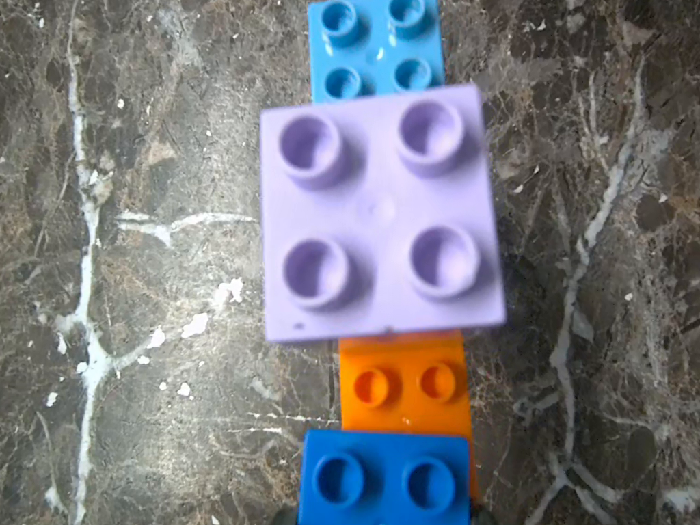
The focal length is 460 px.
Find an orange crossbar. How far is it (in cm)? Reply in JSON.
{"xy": [401, 383], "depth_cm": 10.0}
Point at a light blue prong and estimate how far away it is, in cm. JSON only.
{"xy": [376, 38], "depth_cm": 10.8}
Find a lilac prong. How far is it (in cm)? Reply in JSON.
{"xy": [379, 208], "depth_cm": 6.1}
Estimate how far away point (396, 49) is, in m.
0.11
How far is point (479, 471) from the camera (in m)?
0.20
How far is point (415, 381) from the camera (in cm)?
9.9
